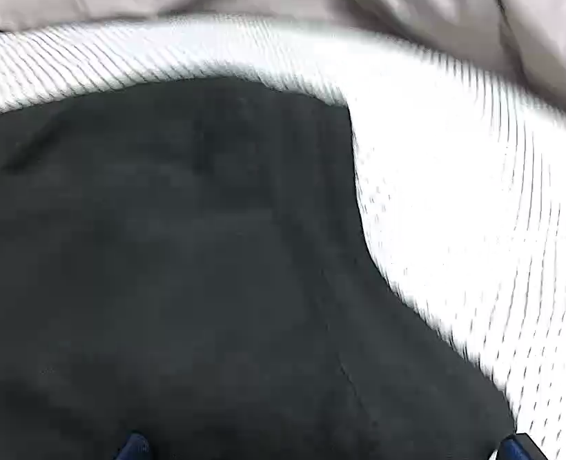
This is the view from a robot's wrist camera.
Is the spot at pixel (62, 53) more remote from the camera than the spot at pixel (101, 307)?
yes
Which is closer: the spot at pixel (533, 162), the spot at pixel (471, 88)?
the spot at pixel (533, 162)
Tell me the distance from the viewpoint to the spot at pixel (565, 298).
180 millimetres
